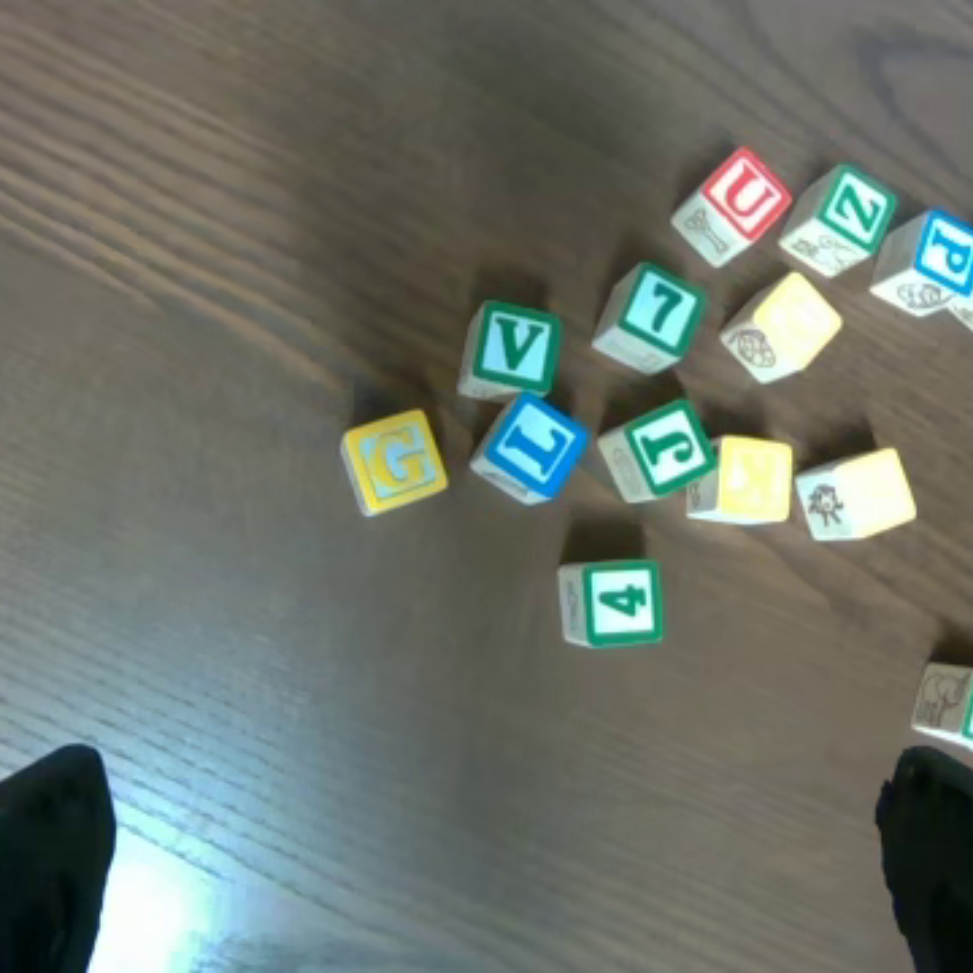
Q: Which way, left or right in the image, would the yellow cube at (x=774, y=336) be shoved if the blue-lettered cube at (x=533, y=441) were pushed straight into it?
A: Right.
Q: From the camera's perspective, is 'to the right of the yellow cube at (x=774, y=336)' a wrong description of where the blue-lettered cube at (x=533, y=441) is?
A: Yes.
